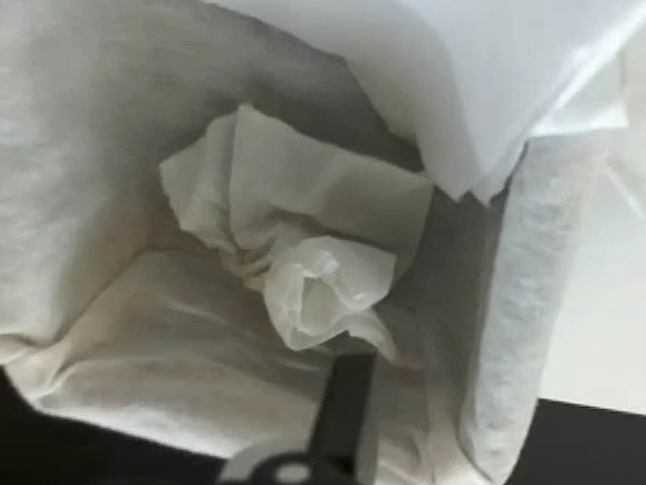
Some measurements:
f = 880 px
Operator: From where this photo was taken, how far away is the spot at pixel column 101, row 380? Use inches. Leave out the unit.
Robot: 9.5
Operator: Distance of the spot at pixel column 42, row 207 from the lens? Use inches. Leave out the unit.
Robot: 9.2
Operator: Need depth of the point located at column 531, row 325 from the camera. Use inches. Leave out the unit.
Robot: 7.9
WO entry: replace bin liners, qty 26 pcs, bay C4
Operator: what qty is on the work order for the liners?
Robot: The work order lists 26 pcs.
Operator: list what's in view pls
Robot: A crumpled white tissue, a container lined with pale fabric, some white sheets at the top, and a dark gripper part at the bottom.
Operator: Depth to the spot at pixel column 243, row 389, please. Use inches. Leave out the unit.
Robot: 9.6
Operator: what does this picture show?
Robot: A wrist or gripper camera is looking down into a lined container with a crumpled piece of white paper or tissue inside.
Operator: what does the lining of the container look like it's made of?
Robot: It looks like a soft, pale fabric.
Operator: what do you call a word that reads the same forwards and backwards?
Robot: It's called a palindrome.
